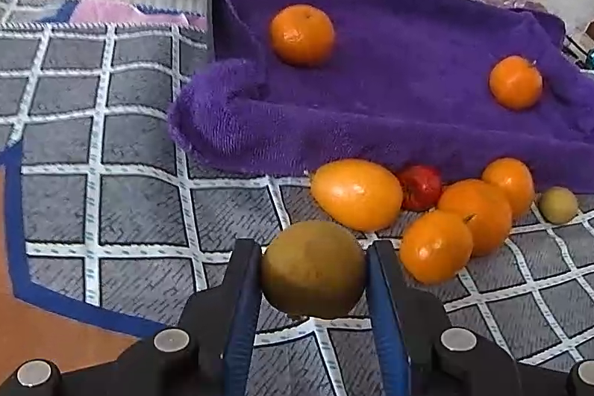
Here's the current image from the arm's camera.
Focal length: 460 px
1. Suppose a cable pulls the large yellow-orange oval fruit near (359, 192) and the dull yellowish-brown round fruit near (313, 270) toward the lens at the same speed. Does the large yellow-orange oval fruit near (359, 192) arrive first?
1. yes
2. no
2
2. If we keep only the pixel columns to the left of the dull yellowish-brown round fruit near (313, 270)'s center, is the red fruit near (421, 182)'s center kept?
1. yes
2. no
2
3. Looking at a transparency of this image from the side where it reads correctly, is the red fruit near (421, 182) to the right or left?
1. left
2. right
2
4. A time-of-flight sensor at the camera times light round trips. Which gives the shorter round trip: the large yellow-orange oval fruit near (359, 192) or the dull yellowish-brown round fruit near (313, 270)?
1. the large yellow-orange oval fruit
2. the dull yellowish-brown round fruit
2
